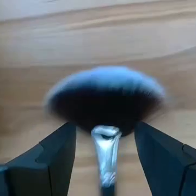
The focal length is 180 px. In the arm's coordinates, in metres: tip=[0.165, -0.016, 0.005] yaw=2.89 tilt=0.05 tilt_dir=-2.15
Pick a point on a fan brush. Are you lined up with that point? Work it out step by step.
Fan brush: at (105, 106)
Going straight down, the gripper lands at: (107, 124)
Gap right in the picture ≈ -0.001 m
Gap up in the picture ≈ 0.012 m
Picture right, in the arm's axes = (cos(yaw), sin(yaw)) = (cos(2.89), sin(2.89)) = (-0.969, 0.249)
Picture up, in the arm's axes = (-sin(yaw), cos(yaw)) = (-0.249, -0.969)
Move = gap right × picture right + gap up × picture up = -0.001 × (-0.969, 0.249) + 0.012 × (-0.249, -0.969) = (-0.002, -0.012) m
Target = tip + move = (0.165, -0.016) + (-0.002, -0.012) = (0.163, -0.028) m
Distance to move = √((-0.002)² + (-0.012)²) = 0.012 m
Lined up (within 0.02 m)? 0.012 < 0.02, so yes
